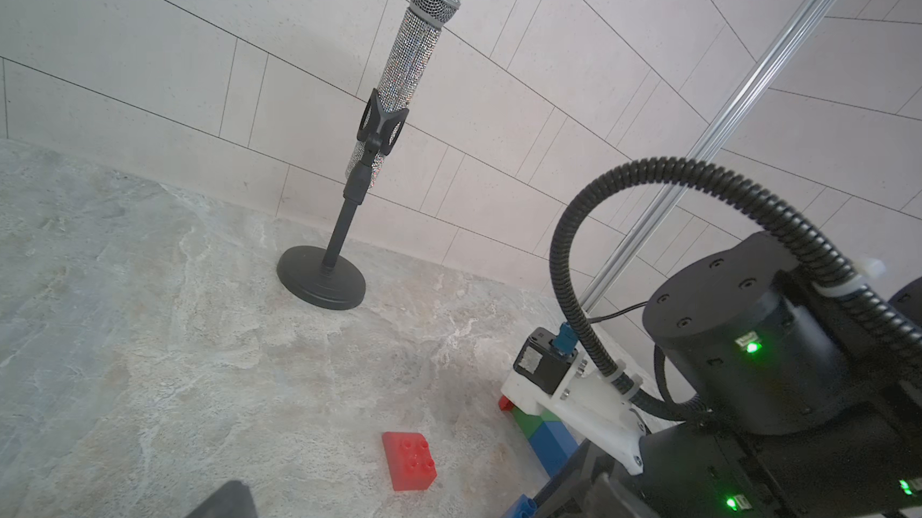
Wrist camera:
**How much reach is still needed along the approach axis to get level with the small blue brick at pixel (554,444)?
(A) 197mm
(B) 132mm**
A

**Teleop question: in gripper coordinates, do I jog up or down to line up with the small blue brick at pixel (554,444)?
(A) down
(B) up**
A

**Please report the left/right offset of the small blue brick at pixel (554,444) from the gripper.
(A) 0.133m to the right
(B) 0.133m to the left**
A

